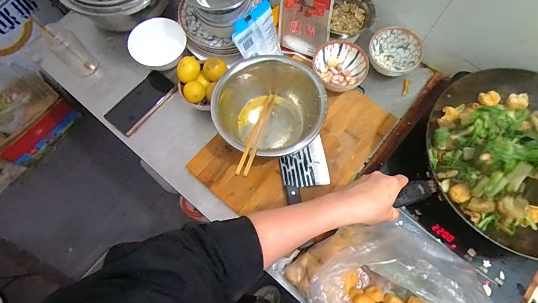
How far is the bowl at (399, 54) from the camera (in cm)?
70.5
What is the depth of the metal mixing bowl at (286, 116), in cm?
60.7
